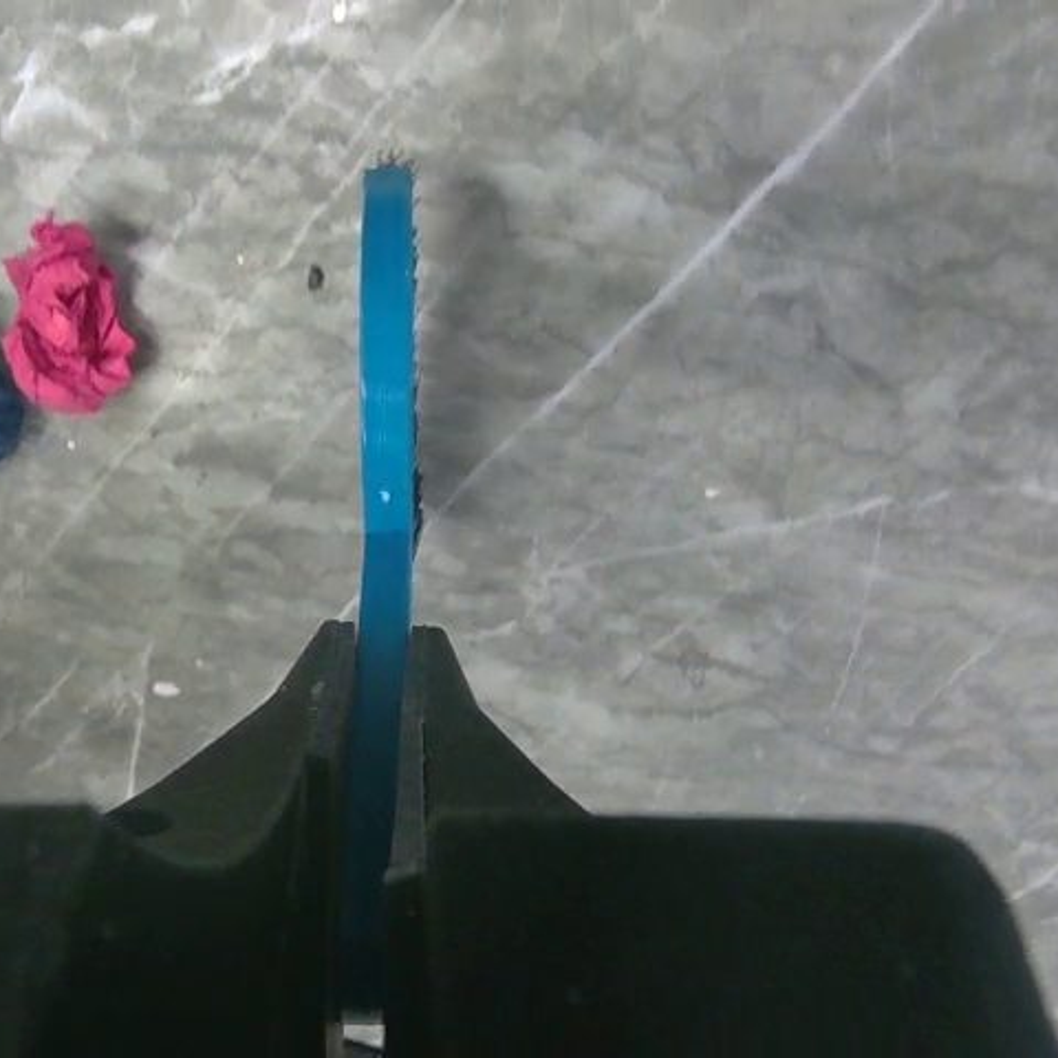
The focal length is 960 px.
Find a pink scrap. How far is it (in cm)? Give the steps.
Location: (71, 347)
Opposite edges: (5, 335), (116, 297)
Apparent size = sqrt((116 - 5)**2 + (335 - 297)**2) = 117 px
Actual size ~ 2.8 cm
Depth = focal length * actual size / apparent size = 960 * 2.8 / 117 = 23.0 cm
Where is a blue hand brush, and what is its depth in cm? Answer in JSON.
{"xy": [389, 241], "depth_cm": 15.8}
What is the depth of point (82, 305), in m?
0.23
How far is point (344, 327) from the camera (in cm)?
24.3
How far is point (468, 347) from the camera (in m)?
0.24
